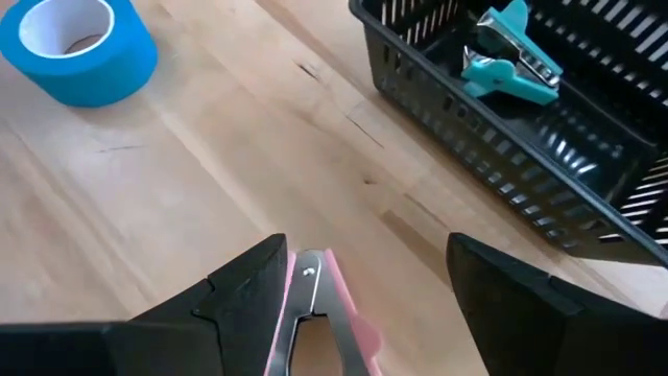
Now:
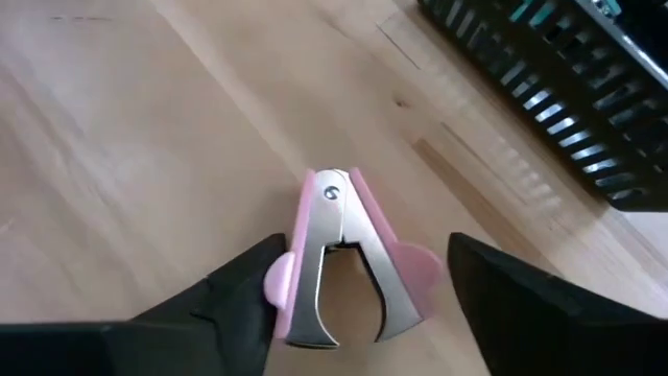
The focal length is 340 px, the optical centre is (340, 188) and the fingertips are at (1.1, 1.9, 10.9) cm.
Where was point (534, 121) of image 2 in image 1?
[488, 182]
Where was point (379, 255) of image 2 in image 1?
[341, 324]
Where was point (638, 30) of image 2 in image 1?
[594, 90]
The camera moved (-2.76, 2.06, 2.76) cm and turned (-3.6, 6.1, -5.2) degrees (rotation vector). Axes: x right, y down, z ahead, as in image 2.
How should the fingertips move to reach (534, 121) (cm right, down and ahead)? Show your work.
Match in image 1: (488, 182)
Lens distortion: small
With the camera's turn undone = (488, 182) rotated by (3.6, -6.1, 5.2) degrees = (448, 173)
Disparity in x = 448 - 534 = -86 px
Pixels from centre = 448 - 340 = 108 px
Depth = (focal length * move right - pixels from centre * move ahead) / disparity = (340 * (-2.76) - 108 * 2.76) / (-86) = (-938.4 - 298.08) / (-86) = -1236.48 / (-86) = 14.4 cm
Right of the camera = (x - centre x) * depth / focal length = (534 - 340) * 14.4 / 340 = 8.2 cm
Down from the camera = (y - centre y) * depth / focal length = (121 - 188) * 14.4 / 340 = -2.8 cm
From the fingertips = (right, down, depth) - fingertips = (8.2, -2.8, 14.4) - (1.1, 1.9, 10.9) = (7.1, -4.7, 3.5) cm
Would closing now pinch that exact spot? no
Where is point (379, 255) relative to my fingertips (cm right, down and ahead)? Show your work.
Match in image 1: (341, 324)
Lens distortion: small
With the camera's turn undone = (341, 324) rotated by (3.6, -6.1, 5.2) degrees = (294, 299)
Disparity in x = 294 - 379 = -85 px
Pixels from centre = 294 - 340 = -46 px
Depth = (focal length * move right - pixels from centre * move ahead) / disparity = (340 * (-2.76) - (-46) * 2.76) / (-85) = (-938.4 - (-126.96)) / (-85) = -811.44 / (-85) = 9.5 cm
Right of the camera = (x - centre x) * depth / focal length = (379 - 340) * 9.5 / 340 = 1.1 cm
Down from the camera = (y - centre y) * depth / focal length = (255 - 188) * 9.5 / 340 = 1.9 cm
From the fingertips = (right, down, depth) - fingertips = (1.1, 1.9, 9.5) - (1.1, 1.9, 10.9) = (0.0, 0.0, -1.4) cm
Would closing now pinch that exact spot? yes
